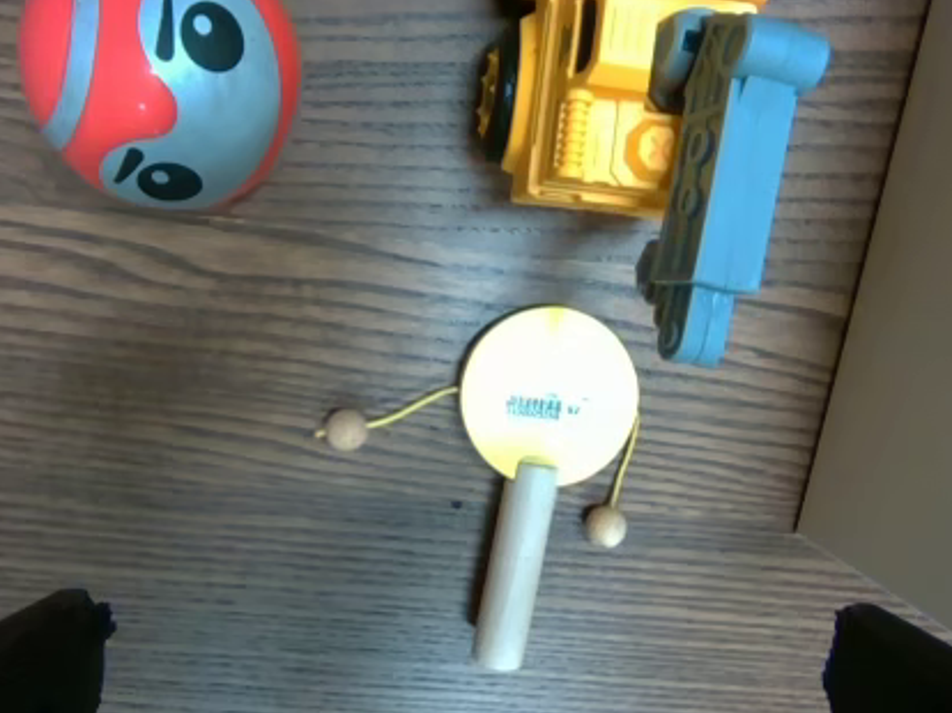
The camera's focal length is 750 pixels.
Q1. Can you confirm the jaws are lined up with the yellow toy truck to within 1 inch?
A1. no

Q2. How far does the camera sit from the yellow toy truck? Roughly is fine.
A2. 6 inches

